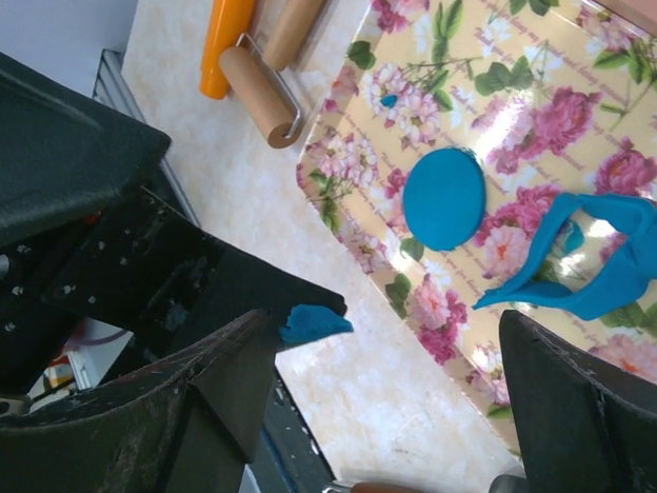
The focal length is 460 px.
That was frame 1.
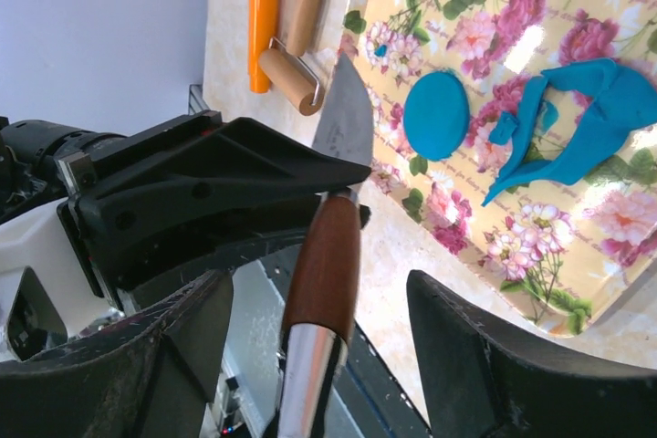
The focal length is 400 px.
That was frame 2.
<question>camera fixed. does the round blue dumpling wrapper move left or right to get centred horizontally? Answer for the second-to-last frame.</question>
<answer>left</answer>
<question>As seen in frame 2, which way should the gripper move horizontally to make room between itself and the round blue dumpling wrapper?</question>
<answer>left</answer>
